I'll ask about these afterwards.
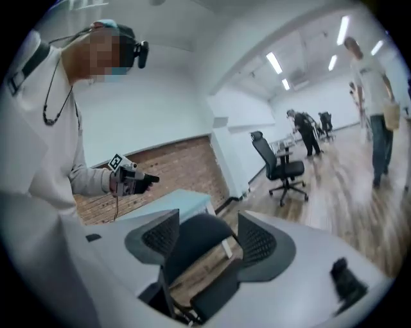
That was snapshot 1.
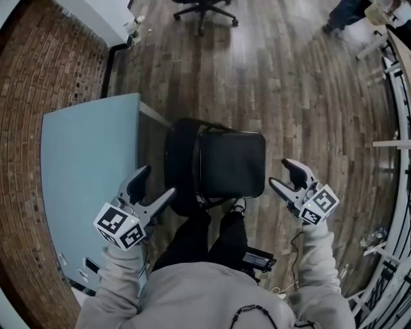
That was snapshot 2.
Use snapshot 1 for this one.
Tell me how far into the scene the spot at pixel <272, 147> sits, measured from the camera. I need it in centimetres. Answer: 394 centimetres
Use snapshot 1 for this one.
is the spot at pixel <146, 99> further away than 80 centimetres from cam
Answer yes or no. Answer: yes
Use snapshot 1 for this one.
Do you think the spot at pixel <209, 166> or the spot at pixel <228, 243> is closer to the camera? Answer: the spot at pixel <228, 243>
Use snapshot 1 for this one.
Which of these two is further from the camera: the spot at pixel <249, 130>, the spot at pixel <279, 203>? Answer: the spot at pixel <249, 130>
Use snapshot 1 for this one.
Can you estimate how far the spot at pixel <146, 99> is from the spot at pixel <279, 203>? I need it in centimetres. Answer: 267 centimetres
